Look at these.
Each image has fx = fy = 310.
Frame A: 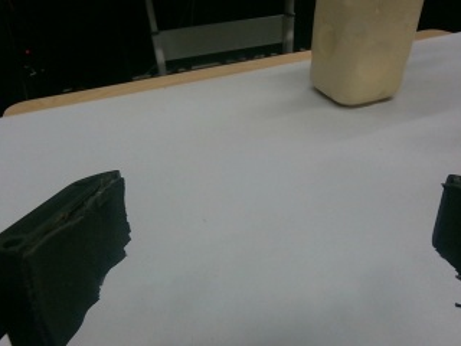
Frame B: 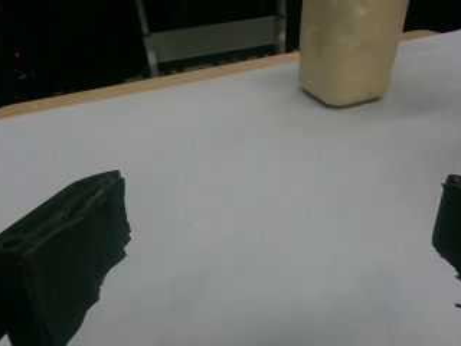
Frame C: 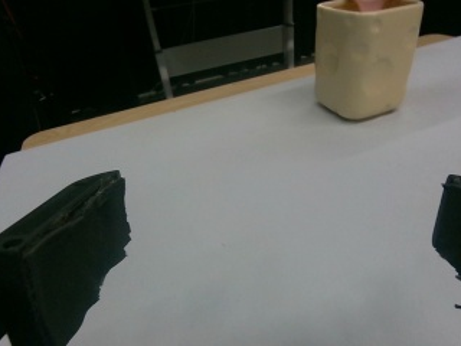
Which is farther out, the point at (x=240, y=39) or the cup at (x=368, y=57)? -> the point at (x=240, y=39)
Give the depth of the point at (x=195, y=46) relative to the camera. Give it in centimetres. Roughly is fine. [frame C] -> roughly 169 centimetres
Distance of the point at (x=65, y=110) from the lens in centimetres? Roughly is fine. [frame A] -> roughly 37 centimetres
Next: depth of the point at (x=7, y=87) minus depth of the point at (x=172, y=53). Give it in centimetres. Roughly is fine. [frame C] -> roughly -47 centimetres
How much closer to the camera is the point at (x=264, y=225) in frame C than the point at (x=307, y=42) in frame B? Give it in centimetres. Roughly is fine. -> 9 centimetres
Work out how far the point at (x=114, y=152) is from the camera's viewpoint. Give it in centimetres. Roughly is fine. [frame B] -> roughly 29 centimetres
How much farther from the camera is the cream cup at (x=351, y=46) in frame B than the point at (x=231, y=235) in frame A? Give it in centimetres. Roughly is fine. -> 8 centimetres
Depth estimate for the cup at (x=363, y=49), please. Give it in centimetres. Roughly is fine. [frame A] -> roughly 29 centimetres
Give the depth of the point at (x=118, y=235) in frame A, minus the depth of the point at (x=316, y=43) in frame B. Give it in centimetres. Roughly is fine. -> -23 centimetres
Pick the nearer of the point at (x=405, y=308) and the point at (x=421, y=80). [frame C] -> the point at (x=405, y=308)
